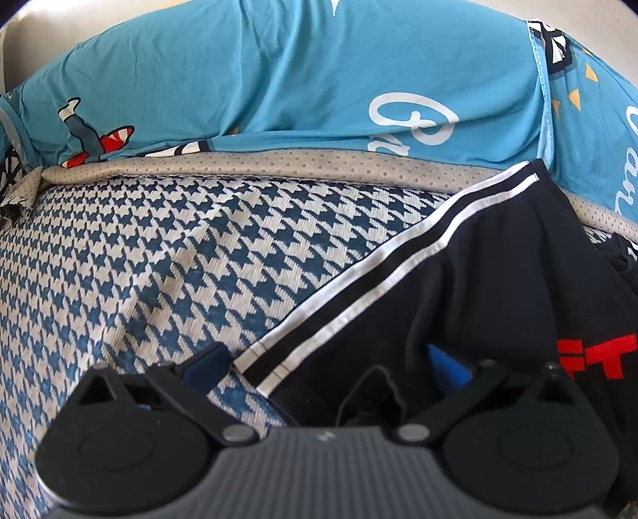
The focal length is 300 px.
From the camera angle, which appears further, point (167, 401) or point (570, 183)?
point (570, 183)

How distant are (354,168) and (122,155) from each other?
0.840 ft

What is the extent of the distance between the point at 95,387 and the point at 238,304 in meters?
0.10

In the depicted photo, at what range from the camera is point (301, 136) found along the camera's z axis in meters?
0.24

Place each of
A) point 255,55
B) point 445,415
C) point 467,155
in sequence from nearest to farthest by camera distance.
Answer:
1. point 445,415
2. point 255,55
3. point 467,155

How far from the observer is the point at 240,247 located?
0.19 m

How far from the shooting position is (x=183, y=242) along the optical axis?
0.19m

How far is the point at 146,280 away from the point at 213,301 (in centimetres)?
5.0

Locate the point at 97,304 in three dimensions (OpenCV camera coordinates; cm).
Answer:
(-16.1, 2.1, 16.3)

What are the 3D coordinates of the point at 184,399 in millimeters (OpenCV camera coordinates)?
(-39, 34, 69)

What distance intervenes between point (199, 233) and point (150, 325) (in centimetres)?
7.1

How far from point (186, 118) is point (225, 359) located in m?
0.24

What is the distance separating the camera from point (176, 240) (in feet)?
0.62

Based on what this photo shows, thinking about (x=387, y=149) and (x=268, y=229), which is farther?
(x=387, y=149)

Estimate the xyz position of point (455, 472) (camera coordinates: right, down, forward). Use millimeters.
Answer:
(25, 38, 44)

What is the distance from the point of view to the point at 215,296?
0.17m

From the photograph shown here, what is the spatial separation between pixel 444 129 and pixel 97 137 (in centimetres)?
38.9

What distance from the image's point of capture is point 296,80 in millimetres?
214

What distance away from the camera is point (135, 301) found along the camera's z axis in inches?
6.24

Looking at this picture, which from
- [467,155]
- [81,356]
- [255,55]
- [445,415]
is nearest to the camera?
[445,415]

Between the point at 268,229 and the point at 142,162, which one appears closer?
the point at 268,229

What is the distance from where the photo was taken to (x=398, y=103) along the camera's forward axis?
0.717ft

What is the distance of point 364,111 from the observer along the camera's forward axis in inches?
8.96
